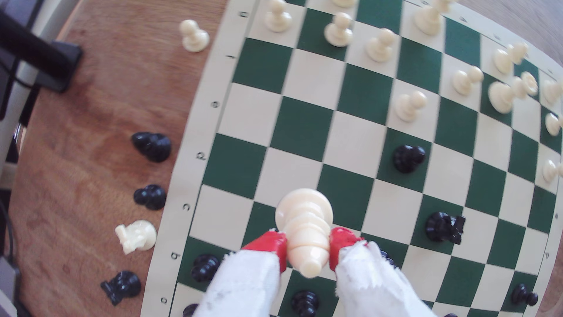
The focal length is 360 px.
how far away is the surface at (521, 45) from the camera in this shot
In meters, please. Roughly is fine.
Approximately 0.22 m.
From where this photo was taken, how far away is the surface at (426, 235)? In meters, please. Roughly is fine.
Approximately 0.24 m.
Need the closer of the surface at (142, 149) and the surface at (268, 84) to the camera.
The surface at (142, 149) is closest.
Estimate the true distance between the surface at (161, 226) and the surface at (195, 175). In meters, please. Roughly is fine.
Just about 0.04 m.
Depth to the surface at (195, 175), please. In meters, please. Roughly is fine.
Close to 0.24 m.
